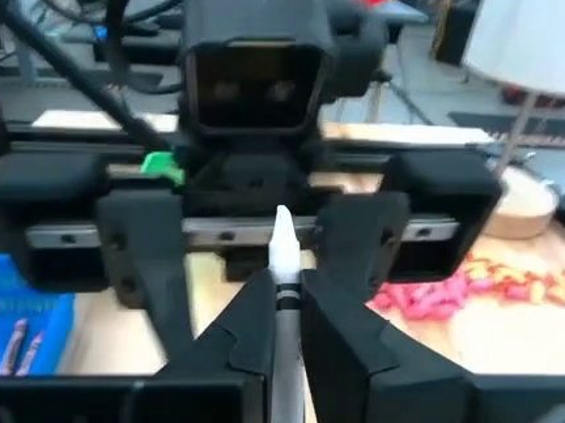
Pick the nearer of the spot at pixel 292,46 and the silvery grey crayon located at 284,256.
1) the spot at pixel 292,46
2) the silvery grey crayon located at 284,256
2
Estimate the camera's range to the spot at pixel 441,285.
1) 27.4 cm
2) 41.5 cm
2
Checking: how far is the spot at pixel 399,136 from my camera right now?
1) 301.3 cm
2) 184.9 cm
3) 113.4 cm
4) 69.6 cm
4
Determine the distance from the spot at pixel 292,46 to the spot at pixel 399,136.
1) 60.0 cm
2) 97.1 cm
1
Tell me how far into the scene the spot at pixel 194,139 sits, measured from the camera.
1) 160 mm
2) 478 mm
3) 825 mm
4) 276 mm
1
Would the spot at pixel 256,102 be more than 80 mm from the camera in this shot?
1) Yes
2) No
1
